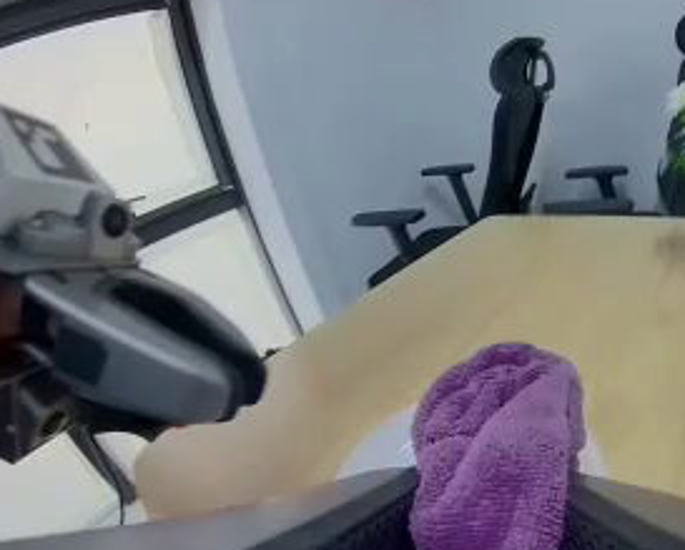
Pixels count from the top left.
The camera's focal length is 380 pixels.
[request] Figure out whether the cloth located at x=500, y=516 or the surface at x=618, y=536 is nearer the camera.
[reply] surface at x=618, y=536
[request] i need the depth for the surface at x=510, y=159
(Unit: cm) A rough figure will do.
[reply] 99
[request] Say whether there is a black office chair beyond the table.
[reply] yes
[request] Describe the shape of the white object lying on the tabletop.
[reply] round
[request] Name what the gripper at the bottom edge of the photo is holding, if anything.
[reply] a purple cloth
